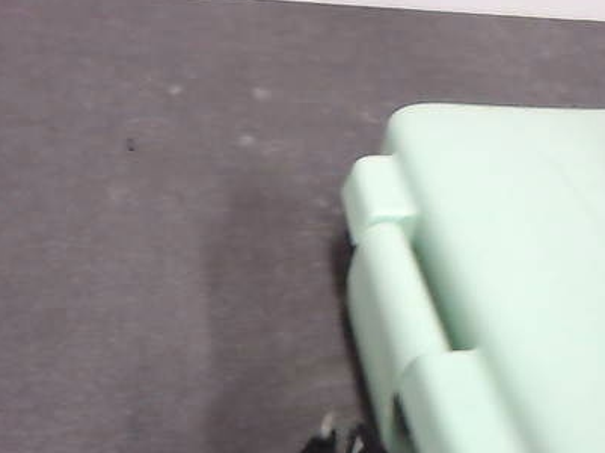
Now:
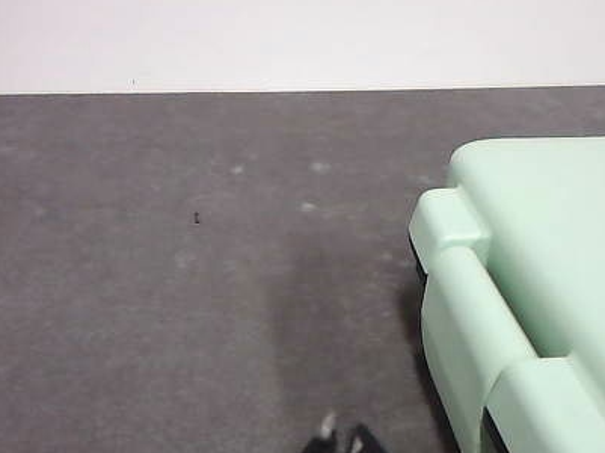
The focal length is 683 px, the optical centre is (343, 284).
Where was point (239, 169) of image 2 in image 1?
[176, 90]
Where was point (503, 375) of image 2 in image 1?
[414, 363]
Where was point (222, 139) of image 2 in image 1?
[160, 52]
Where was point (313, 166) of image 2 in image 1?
[254, 92]
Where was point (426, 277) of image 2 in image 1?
[353, 247]
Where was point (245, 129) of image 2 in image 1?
[185, 40]
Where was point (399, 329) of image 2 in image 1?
[328, 282]
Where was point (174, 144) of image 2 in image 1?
[108, 53]
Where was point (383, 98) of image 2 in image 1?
[332, 15]
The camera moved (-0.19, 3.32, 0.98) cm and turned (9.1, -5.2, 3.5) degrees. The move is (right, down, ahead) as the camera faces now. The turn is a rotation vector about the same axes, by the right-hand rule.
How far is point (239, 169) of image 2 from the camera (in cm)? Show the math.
In image 1: (176, 90)
Lens distortion: small
Corrected for the turn = (176, 90) rotated by (-9.1, 5.2, -3.5) degrees = (237, 214)
Parallax in y = 214 - 169 = 45 px
Pixels from centre = 214 - 284 = -70 px
Depth = (focal length × move down - pixels from centre × move ahead) / parallax = (683 × 3.32 - (-70) × 0.98) / 45 = (2267.56 - (-68.6)) / 45 = 2336.16 / 45 = 51.9 cm
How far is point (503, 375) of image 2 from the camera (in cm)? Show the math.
In image 1: (414, 363)
Lens distortion: small
Corrected for the turn = (414, 363) rotated by (-9.1, 5.2, -3.5) degrees = (489, 471)
Parallax in y = 471 - 375 = 96 px
Pixels from centre = 471 - 284 = 187 px
Depth = (focal length × move down - pixels from centre × move ahead) / parallax = (683 × 3.32 - 187 × 0.98) / 96 = (2267.56 - 183.26) / 96 = 2084.3 / 96 = 21.7 cm
